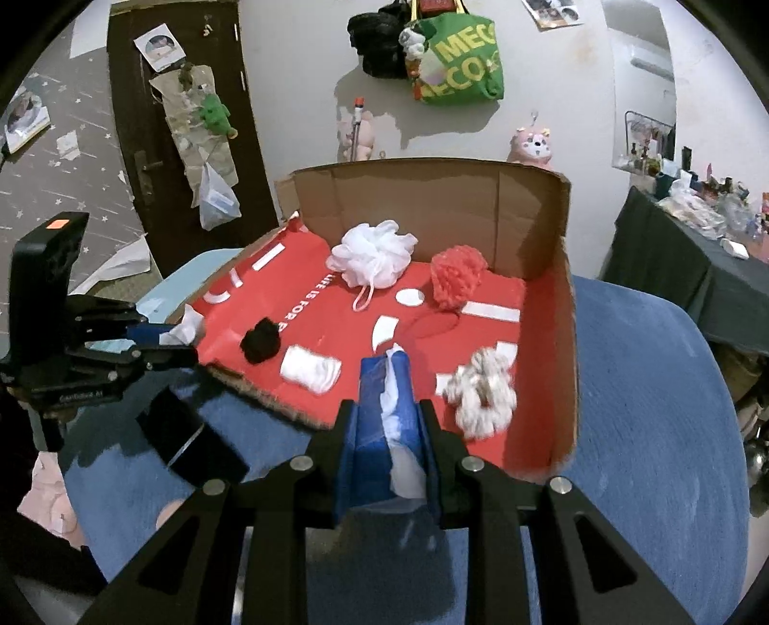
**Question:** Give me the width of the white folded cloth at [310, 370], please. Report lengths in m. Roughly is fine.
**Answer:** 0.03 m.

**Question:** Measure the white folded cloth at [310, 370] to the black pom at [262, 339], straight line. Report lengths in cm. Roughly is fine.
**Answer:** 7 cm.

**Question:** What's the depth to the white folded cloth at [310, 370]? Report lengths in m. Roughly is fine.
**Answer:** 0.23 m.

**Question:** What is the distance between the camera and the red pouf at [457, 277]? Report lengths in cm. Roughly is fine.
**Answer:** 27 cm.

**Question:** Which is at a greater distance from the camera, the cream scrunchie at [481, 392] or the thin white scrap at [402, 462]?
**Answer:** The cream scrunchie.

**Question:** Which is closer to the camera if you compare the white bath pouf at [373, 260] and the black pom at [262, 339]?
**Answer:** The black pom.

